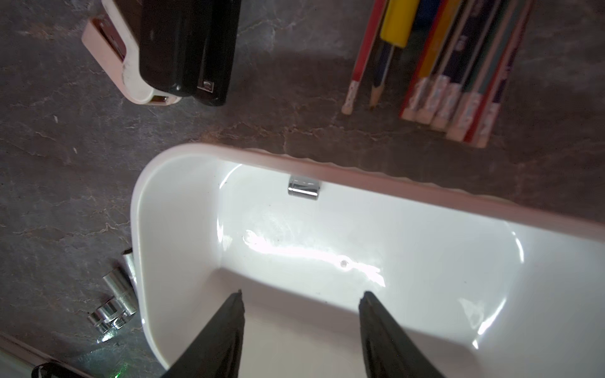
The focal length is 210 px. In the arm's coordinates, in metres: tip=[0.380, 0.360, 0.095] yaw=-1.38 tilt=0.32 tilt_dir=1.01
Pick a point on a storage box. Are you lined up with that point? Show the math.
Storage box: at (176, 235)
Where the gripper would land: (322, 232)
Offset right in the picture: about -0.102 m
Offset up in the picture: about 0.001 m
Picture right, in the arm's axes = (cos(yaw), sin(yaw)) = (cos(-1.38), sin(-1.38)) = (0.190, -0.982)
Picture up, in the arm's axes = (-sin(yaw), cos(yaw)) = (0.982, 0.190)
Move = offset right * picture right + offset up * picture up = -0.102 * (0.190, -0.982) + 0.001 * (0.982, 0.190) = (-0.018, 0.100) m
Goal = tip + move = (0.380, 0.360) + (-0.018, 0.100) = (0.362, 0.460) m
Length of the move = sqrt((-0.018)^2 + 0.100^2) = 0.102 m
Lined up (within 0.02 m)? 0.102 >= 0.02, so no
